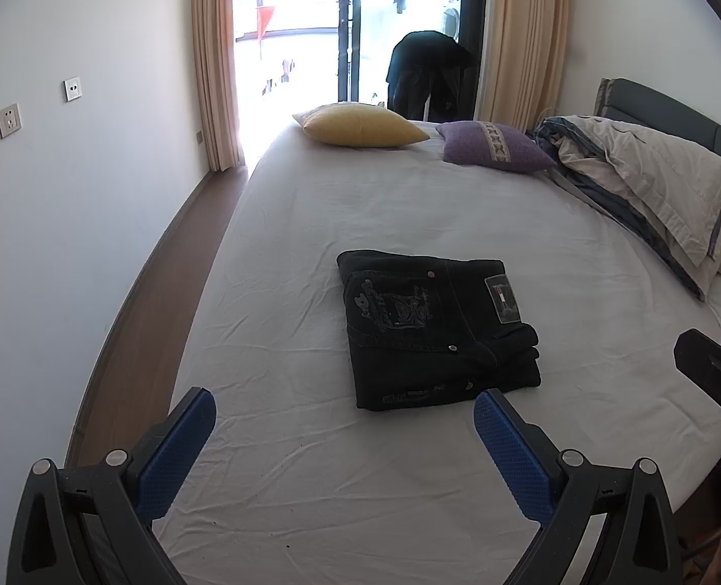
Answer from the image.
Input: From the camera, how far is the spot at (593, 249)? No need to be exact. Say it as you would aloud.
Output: sixty centimetres
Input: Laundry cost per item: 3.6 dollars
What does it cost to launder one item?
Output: 3.6 dollars
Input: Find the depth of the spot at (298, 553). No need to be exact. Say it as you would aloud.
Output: twenty centimetres
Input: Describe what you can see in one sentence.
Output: A folded dark garment lies on a bed with a white sheet, with two pillows and a bright glass door beyond it and gripper fingers in the foreground.
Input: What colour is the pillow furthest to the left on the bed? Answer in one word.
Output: Yellow
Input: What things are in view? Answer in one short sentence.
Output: I can see a bed, a folded dark garment, two pillows, rumpled bedding, curtains, wall sockets and gripper fingers.
